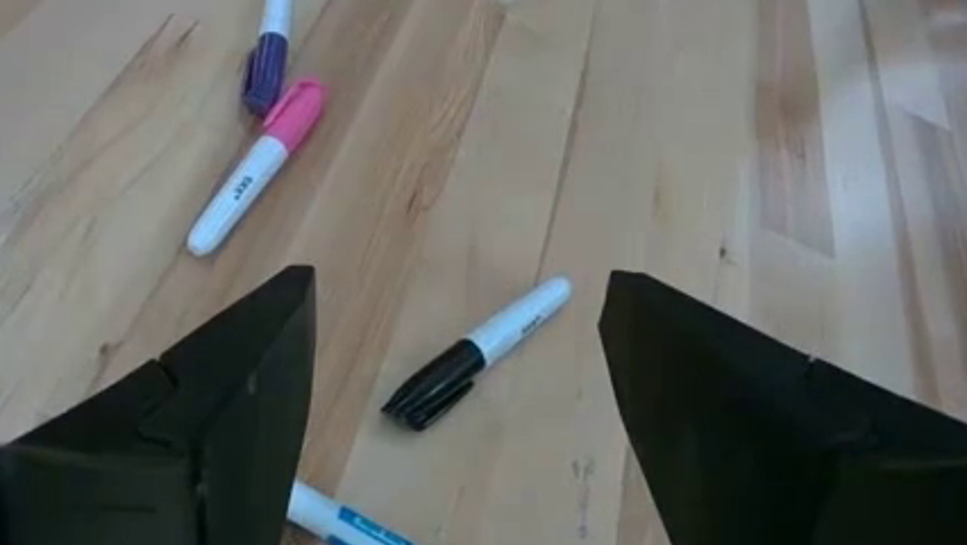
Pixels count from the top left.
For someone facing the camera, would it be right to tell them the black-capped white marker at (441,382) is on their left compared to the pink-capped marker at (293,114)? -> Yes.
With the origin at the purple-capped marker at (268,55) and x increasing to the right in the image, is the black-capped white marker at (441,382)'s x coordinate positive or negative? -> Positive.
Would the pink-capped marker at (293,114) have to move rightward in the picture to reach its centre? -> Yes.
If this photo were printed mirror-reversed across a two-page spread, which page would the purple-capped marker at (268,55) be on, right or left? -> Right.
